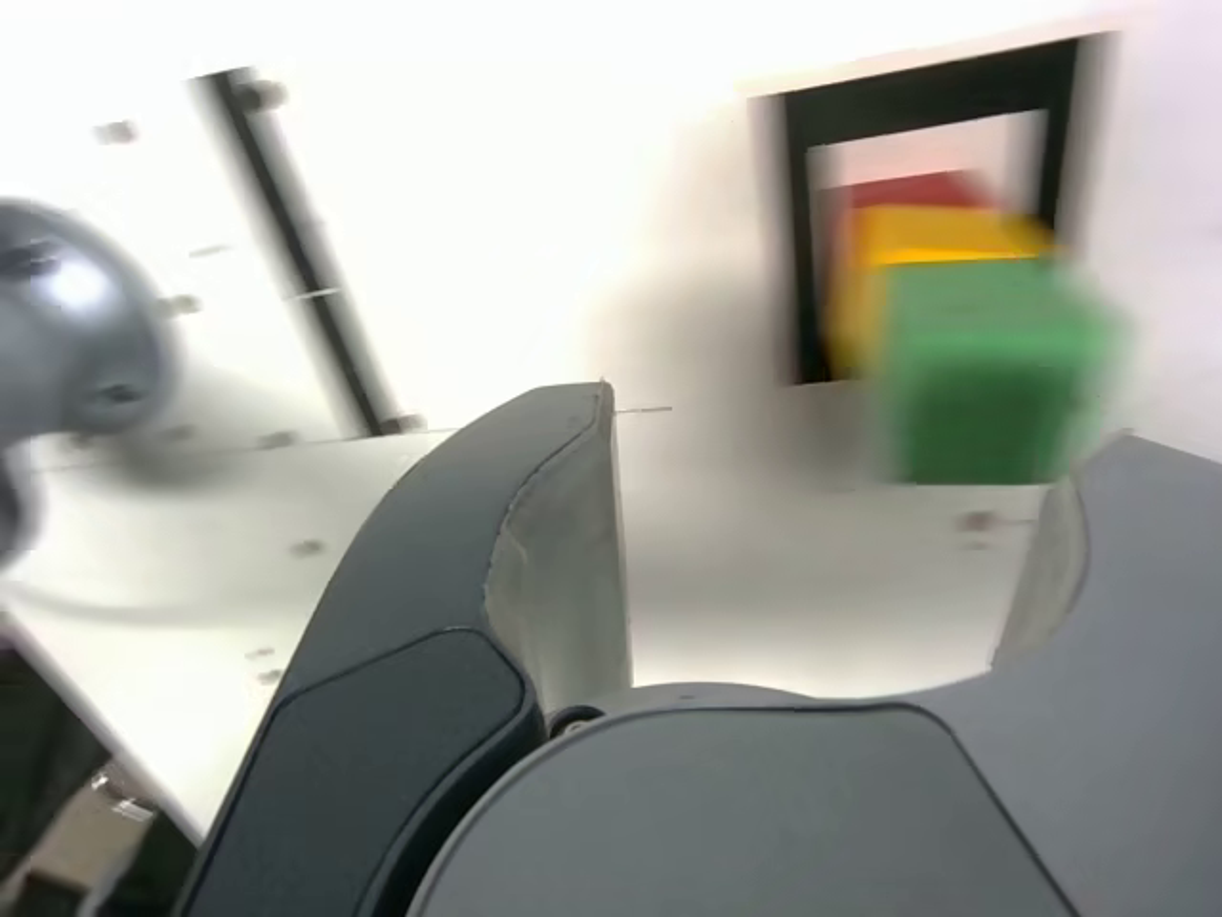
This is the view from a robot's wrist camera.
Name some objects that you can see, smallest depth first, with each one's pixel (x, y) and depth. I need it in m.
- black square frame: [1037, 77]; 0.225 m
- black strip: [260, 155]; 0.269 m

